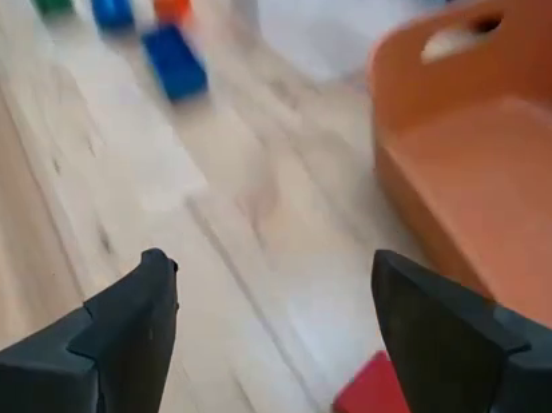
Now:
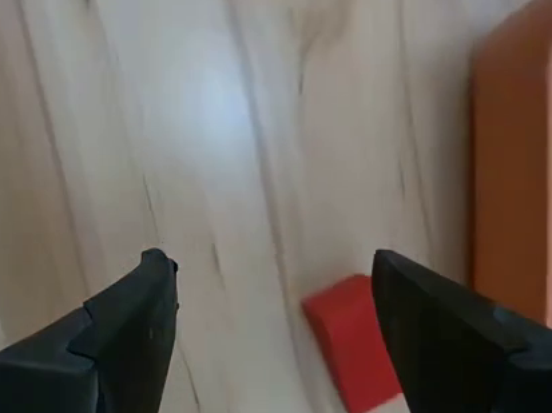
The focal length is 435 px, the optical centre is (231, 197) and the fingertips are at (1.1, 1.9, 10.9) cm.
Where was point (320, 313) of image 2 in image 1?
[344, 403]
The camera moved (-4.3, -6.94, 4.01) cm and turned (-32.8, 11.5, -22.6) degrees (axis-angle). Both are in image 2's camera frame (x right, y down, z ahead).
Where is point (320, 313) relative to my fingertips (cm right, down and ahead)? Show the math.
In image 1: (344, 403)
Lens distortion: small
With the camera's turn undone = (344, 403) rotated by (32.8, -11.5, 22.6) degrees = (217, 151)
Parallax in y = 151 − 313 = -162 px
Pixels from centre = 151 − 197 = -46 px
Depth = (focal length × move down − pixels from centre × move ahead) / parallax = (435 × (-6.94) − (-46) × 4.01) / (-162) = (-3018.9 − (-184.46)) / (-162) = -2834.44 / (-162) = 17.5 cm
Right of the camera = (x − centre x) × depth / focal length = (320 − 231) × 17.5 / 435 = 3.6 cm
Down from the camera = (y − centre y) × depth / focal length = (313 − 197) × 17.5 / 435 = 4.7 cm
Offset = (right, down, depth) − fingertips = (3.6, 4.7, 17.5) − (1.1, 1.9, 10.9) = (2.5, 2.8, 6.6) cm
Between the fingers? no
